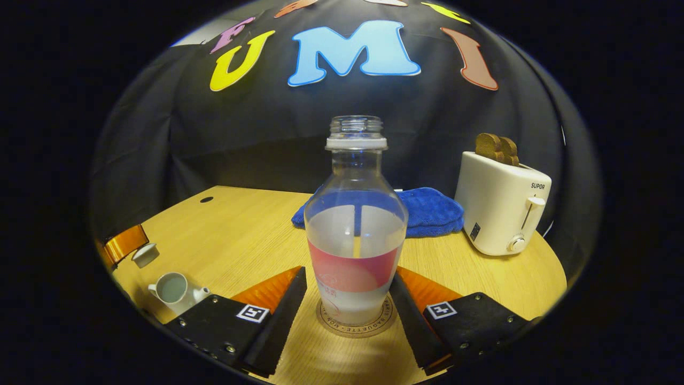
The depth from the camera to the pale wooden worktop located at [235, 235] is 0.306 m.
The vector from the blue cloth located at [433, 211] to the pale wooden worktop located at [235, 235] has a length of 0.407 m.
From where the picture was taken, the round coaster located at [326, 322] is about 0.131 m away.
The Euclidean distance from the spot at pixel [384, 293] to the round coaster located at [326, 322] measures 0.086 m.
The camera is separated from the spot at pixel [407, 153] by 0.390 m.
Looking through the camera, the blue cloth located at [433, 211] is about 0.286 m away.
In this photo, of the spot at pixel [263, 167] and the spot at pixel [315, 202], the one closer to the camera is the spot at pixel [315, 202].
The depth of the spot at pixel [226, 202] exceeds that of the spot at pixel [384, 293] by 0.376 m.
